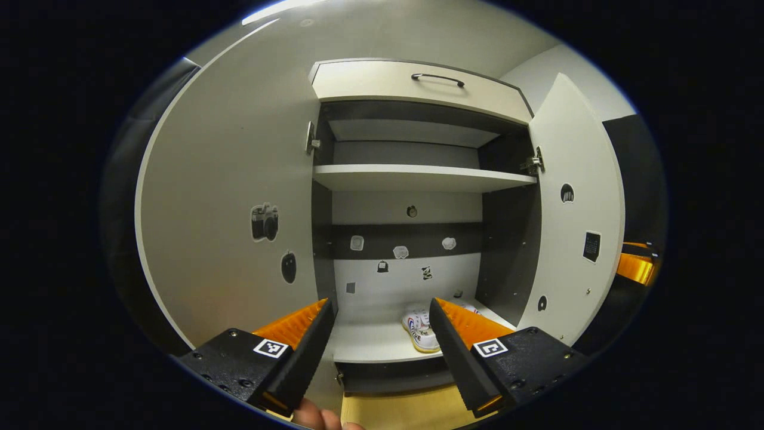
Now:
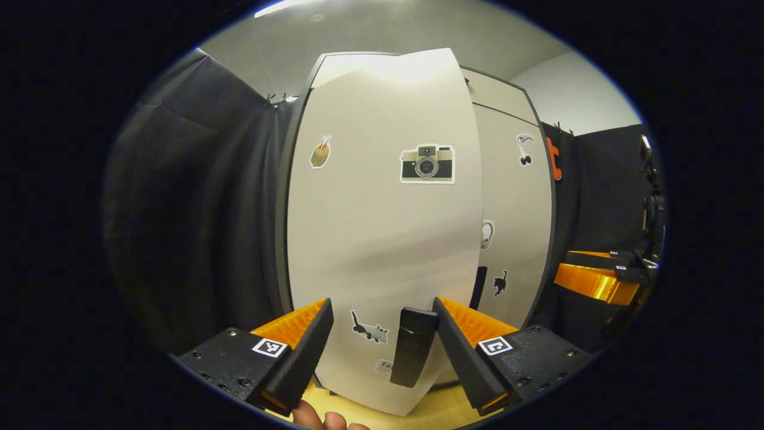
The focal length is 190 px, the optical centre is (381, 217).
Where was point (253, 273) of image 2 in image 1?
hidden
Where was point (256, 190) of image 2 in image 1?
hidden
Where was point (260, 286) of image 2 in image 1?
hidden
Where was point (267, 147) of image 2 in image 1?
hidden
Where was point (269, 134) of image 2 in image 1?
hidden
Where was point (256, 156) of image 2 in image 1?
hidden
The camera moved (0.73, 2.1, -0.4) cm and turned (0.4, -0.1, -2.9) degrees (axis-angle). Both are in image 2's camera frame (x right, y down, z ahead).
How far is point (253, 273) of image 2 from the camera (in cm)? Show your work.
Same point in image 1: hidden, so can't triangulate
Estimated depth: about 63.5 cm
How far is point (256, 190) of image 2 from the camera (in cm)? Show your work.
Same point in image 1: hidden, so can't triangulate
Estimated depth: about 67.8 cm
